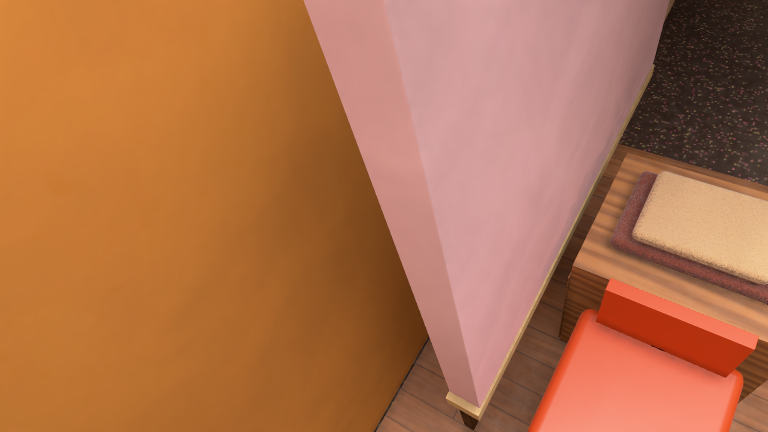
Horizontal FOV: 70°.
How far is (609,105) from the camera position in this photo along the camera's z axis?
64.37 inches

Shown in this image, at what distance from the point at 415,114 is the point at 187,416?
0.857m

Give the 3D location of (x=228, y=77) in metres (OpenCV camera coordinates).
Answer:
(-0.254, -0.226, 0.888)

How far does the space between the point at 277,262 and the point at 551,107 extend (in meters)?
0.655

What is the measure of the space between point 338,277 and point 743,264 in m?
1.090

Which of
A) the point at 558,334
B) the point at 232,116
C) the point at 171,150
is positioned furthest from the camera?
the point at 558,334

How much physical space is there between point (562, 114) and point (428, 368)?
1.381 metres

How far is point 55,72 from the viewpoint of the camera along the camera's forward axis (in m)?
0.658

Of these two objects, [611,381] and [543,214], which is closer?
[543,214]

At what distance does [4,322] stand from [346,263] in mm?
846

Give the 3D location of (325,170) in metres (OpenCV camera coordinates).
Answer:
(-0.131, -0.102, 1.220)

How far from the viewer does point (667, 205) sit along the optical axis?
1.605 meters

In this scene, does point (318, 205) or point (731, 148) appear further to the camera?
point (731, 148)

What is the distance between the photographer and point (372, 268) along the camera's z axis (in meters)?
1.609

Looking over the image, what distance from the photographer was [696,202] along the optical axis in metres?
1.591

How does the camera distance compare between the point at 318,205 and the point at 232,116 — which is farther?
the point at 318,205

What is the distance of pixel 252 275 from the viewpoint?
3.707ft

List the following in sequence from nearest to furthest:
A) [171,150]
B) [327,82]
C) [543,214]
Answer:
[171,150], [327,82], [543,214]

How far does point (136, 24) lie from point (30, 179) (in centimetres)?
24.1

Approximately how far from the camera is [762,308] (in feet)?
4.885

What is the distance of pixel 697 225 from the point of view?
1.552 metres

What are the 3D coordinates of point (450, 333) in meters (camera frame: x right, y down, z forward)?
(0.140, 0.248, 1.146)

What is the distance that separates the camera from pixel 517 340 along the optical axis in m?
1.706
